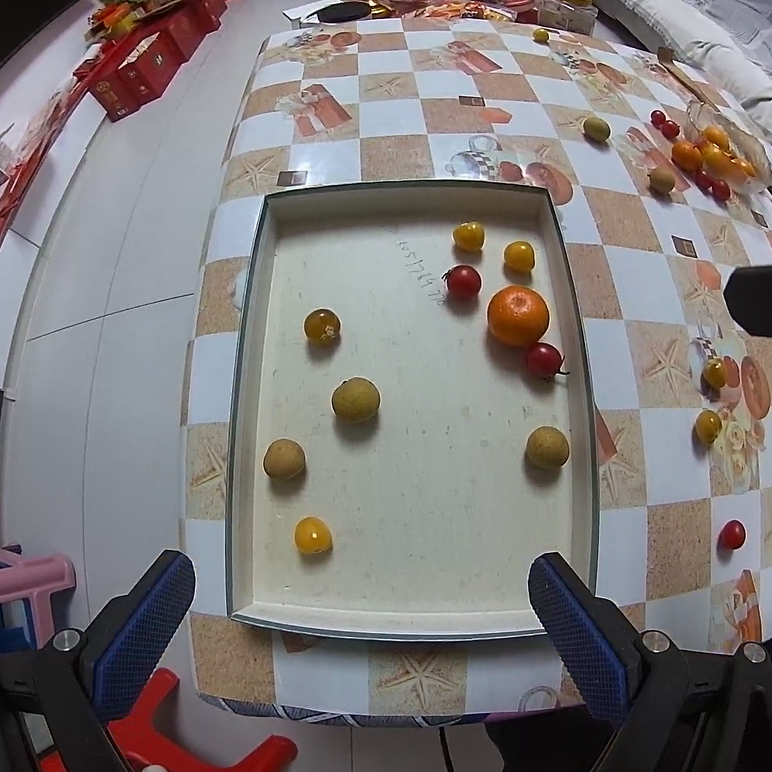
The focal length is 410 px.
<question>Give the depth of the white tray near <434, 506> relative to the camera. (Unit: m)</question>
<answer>0.239 m</answer>
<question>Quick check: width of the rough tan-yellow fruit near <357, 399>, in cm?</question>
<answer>2.8 cm</answer>
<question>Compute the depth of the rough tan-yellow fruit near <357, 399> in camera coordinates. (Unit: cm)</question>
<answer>23.3 cm</answer>
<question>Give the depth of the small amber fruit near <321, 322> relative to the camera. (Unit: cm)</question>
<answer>24.7 cm</answer>
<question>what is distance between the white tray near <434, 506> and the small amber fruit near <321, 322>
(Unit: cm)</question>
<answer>13.3 cm</answer>
